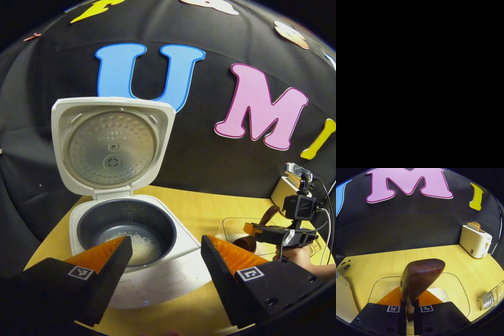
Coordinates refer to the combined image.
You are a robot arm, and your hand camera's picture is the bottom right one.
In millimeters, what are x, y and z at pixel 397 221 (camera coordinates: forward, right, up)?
(302, -93, 155)

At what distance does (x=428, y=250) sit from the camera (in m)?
0.465

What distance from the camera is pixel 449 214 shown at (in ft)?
1.081

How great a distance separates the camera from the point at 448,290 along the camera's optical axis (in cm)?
23.0

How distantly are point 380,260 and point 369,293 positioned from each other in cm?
22.9

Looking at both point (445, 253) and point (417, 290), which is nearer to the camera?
point (417, 290)

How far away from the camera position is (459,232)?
45.8 centimetres

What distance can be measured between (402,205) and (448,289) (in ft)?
1.326

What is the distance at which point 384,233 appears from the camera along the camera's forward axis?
0.332m

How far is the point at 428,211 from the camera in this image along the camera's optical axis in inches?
11.61

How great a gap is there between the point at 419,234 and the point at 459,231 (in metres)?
0.284

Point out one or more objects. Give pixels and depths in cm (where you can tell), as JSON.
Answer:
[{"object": "white toaster", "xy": [475, 241]}, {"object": "dark wooden spoon", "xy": [421, 276], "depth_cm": 5.6}, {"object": "clear rice container", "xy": [459, 283]}, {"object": "wire chopstick holder", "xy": [492, 297]}, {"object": "white rice", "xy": [439, 293], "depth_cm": 19.8}]

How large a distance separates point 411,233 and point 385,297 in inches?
13.62

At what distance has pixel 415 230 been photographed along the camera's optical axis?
366 millimetres

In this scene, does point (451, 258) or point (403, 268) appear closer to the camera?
point (403, 268)

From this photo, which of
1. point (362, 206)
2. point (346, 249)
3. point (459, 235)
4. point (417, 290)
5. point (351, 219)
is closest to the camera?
point (417, 290)

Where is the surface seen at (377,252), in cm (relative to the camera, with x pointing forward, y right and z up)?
(42.1, -26.8, 0.1)

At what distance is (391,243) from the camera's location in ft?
1.294
